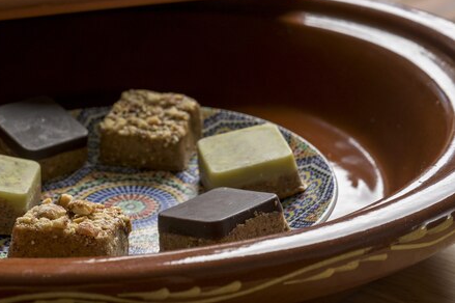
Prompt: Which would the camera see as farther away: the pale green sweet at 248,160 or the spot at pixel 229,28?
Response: the spot at pixel 229,28

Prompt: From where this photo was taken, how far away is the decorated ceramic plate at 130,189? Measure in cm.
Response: around 54.5 cm

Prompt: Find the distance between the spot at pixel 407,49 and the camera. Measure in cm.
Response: around 56.0 cm

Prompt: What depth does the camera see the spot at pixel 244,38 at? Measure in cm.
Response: around 61.2 cm

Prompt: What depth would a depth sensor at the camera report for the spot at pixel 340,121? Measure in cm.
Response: around 57.9 cm

